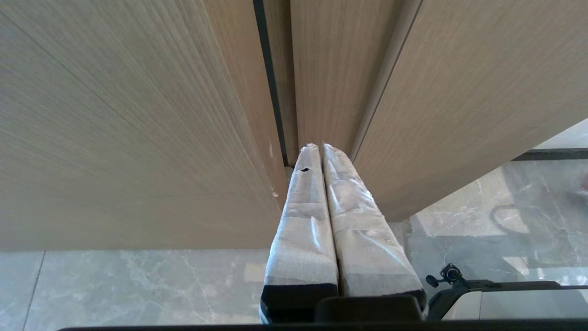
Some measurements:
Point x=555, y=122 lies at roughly 248 millimeters from the camera.
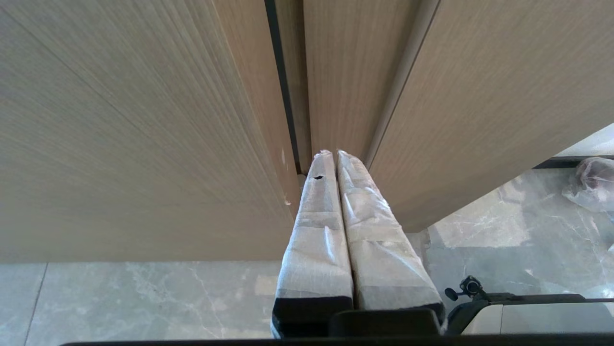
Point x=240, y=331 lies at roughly 637 millimeters from the camera.
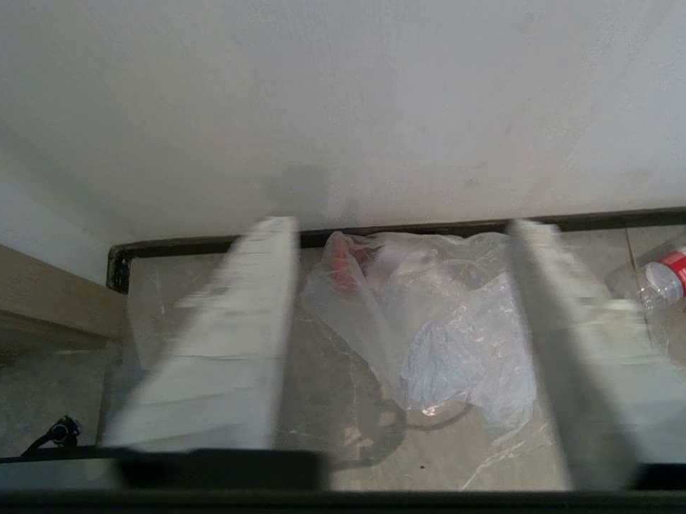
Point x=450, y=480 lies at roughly 599 millimeters from the camera.
